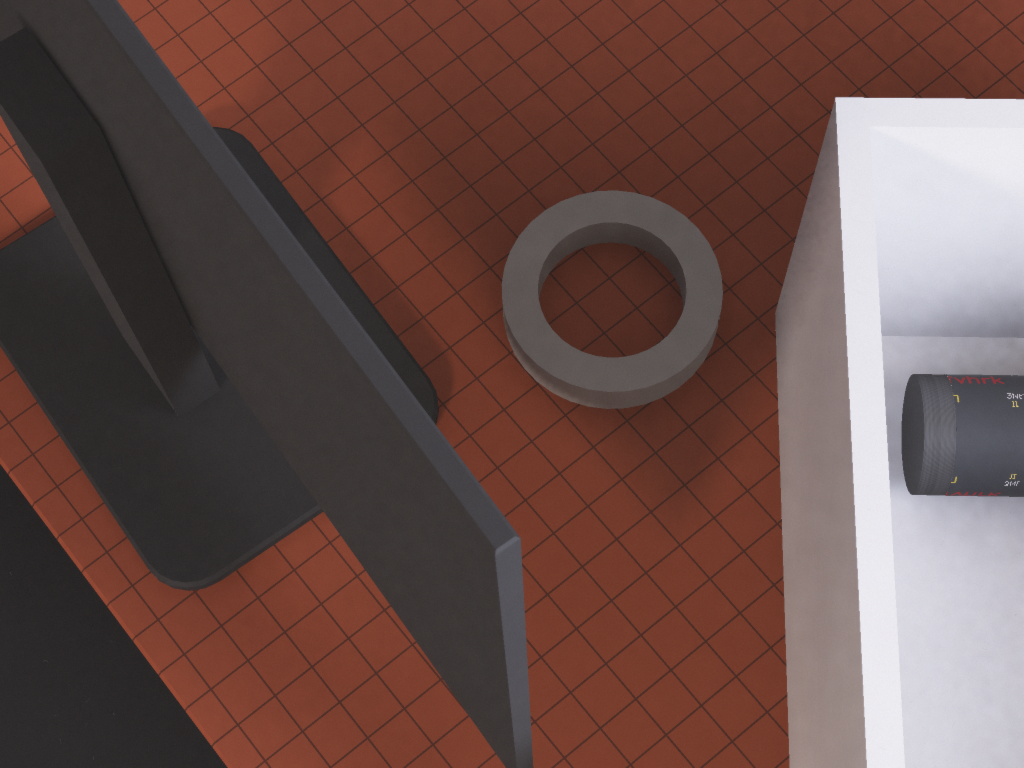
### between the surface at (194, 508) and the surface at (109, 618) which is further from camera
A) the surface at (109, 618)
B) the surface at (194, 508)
A

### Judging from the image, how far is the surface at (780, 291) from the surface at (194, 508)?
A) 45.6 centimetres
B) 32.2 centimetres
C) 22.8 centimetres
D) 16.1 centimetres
B

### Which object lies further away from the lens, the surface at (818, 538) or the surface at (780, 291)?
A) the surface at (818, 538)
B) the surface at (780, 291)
B

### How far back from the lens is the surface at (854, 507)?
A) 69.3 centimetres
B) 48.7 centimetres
A

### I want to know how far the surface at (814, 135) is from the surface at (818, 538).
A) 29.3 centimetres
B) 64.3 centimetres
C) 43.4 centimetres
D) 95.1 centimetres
A

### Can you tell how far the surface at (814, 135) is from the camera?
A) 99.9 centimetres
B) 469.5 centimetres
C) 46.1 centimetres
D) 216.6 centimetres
A

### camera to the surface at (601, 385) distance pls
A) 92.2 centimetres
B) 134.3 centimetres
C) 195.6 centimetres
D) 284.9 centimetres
A

